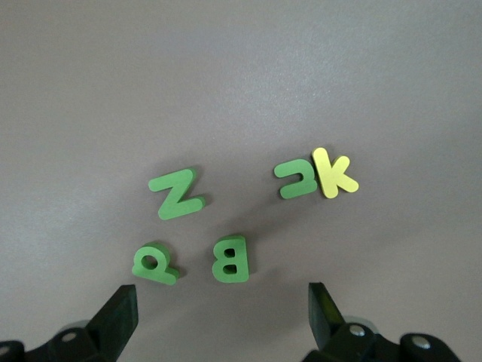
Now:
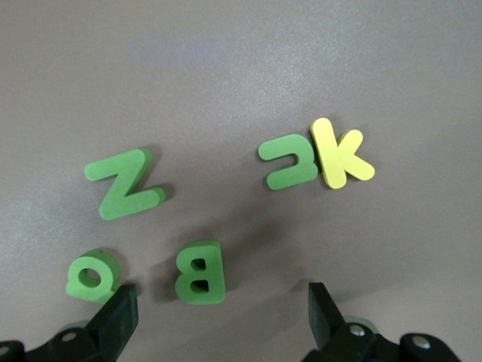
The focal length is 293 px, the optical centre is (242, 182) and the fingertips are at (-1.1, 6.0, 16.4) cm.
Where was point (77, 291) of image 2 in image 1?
[140, 272]
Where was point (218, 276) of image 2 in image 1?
[243, 262]
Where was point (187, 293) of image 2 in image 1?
[220, 274]
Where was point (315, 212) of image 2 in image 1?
[315, 215]
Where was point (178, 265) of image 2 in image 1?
[214, 253]
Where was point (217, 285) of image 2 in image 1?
[243, 269]
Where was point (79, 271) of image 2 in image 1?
[142, 257]
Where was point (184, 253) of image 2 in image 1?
[219, 244]
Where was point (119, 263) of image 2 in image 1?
[170, 251]
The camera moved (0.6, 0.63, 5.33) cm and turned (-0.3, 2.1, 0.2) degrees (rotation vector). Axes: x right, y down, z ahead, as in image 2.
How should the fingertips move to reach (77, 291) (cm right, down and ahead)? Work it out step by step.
Match in image 1: (140, 272)
Lens distortion: small
With the camera's turn undone = (140, 272) rotated by (0.3, -2.1, -0.2) degrees = (128, 272)
Disparity in x = 128 - 77 = 51 px
Pixels from centre = 128 - 242 = -114 px
Depth = (focal length · move right - pixels from centre · move ahead) / disparity = (293 · 0.6 - (-114) · 5.33) / 51 = (175.8 - (-607.62)) / 51 = 783.42 / 51 = 15.4 cm
Right of the camera = (x - centre x) · depth / focal length = (77 - 242) · 15.4 / 293 = -8.7 cm
Down from the camera = (y - centre y) · depth / focal length = (291 - 182) · 15.4 / 293 = 5.7 cm
Offset = (right, down, depth) - fingertips = (-8.7, 5.7, 15.4) - (-1.1, 6.0, 16.4) = (-7.6, -0.3, -1.0) cm
Would closing now pinch that exact spot? no
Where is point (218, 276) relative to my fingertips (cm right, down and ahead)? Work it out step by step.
Match in image 1: (243, 262)
Lens distortion: small, but the parallax is too slight for a reliable depth
Depth by eye ≈ 14.6 cm
Right of the camera = (x - centre x) · depth / focal length = (218 - 242) · 14.6 / 293 = -1.2 cm
Down from the camera = (y - centre y) · depth / focal length = (276 - 182) · 14.6 / 293 = 4.7 cm
Offset = (right, down, depth) - fingertips = (-1.2, 4.7, 14.6) - (-1.1, 6.0, 16.4) = (-0.1, -1.3, -1.8) cm
Would closing now pinch that exact spot? maybe
